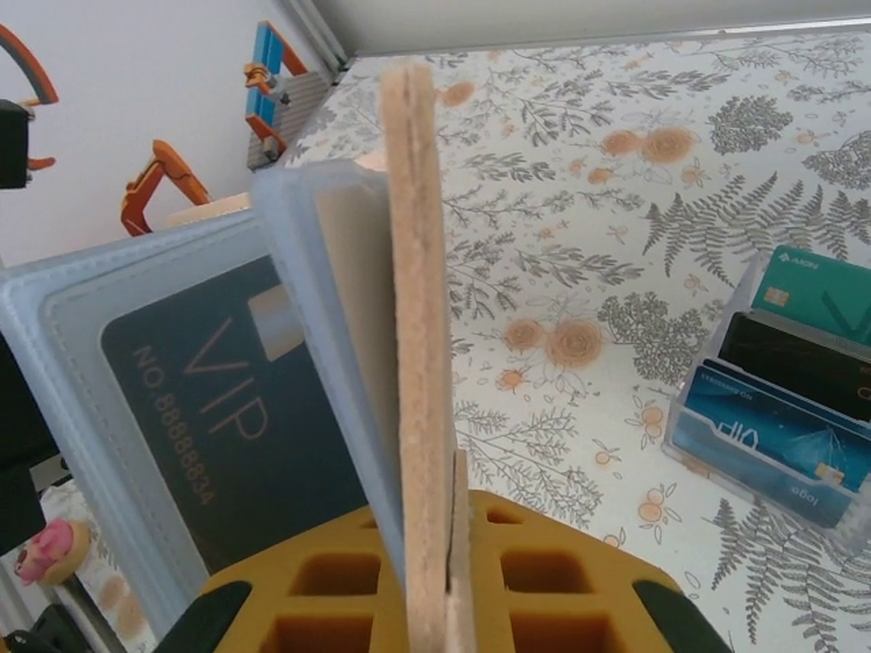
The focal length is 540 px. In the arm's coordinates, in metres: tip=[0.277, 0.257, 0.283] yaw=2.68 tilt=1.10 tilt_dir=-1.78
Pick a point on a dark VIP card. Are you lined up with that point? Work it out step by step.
Dark VIP card: pixel (219, 410)
Where the gripper would land if lowered straight down: (652, 628)
Error right in the image ≈ -0.043 m
Error up in the image ≈ 0.023 m
Image right, in the arm's axes = (cos(yaw), sin(yaw)) = (cos(2.68), sin(2.68)) = (-0.895, 0.445)
Image up, in the arm's axes = (-sin(yaw), cos(yaw)) = (-0.445, -0.895)
Move = error right × image right + error up × image up = -0.043 × (-0.895, 0.445) + 0.023 × (-0.445, -0.895) = (0.028, -0.040) m
Goal = tip + move = (0.277, 0.257) + (0.028, -0.040) = (0.305, 0.217) m
Distance to move = √(0.028² + (-0.040)²) = 0.049 m
Lined up (within 0.02 m)? 0.049 ≥ 0.02, so no
